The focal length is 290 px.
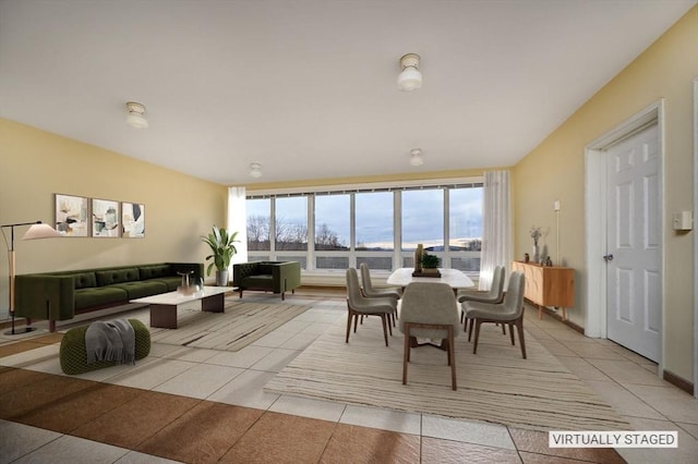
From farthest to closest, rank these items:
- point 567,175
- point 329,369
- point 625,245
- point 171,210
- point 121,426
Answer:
point 171,210 > point 567,175 > point 625,245 > point 329,369 > point 121,426

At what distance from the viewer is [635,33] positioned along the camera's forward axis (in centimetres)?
224

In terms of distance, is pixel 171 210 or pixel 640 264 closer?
pixel 640 264

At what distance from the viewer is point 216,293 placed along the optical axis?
4336 mm

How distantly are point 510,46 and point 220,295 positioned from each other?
4.82 m

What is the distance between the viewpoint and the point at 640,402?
197cm

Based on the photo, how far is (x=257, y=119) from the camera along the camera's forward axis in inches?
148

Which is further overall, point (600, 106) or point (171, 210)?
point (171, 210)

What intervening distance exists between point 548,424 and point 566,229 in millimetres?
2975

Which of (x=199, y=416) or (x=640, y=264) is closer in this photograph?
(x=199, y=416)

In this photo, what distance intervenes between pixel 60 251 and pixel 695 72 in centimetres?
739

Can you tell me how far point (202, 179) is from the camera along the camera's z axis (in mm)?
7148

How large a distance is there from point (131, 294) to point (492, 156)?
6.53m

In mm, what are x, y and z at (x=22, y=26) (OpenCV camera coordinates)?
(-2457, -1547, 2148)

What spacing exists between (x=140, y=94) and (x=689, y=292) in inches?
206

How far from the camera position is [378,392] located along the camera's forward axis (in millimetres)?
2109

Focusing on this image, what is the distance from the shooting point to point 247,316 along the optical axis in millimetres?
4359

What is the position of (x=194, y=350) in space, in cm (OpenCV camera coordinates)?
(-162, 124, 300)

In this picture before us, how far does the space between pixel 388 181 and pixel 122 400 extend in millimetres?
5867

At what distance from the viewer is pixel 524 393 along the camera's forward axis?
2.07m

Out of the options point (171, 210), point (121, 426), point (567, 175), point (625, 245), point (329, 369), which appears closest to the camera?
point (121, 426)

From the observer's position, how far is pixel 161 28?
2.16 metres

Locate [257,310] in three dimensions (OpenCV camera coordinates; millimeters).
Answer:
(-1505, 1306, 4719)
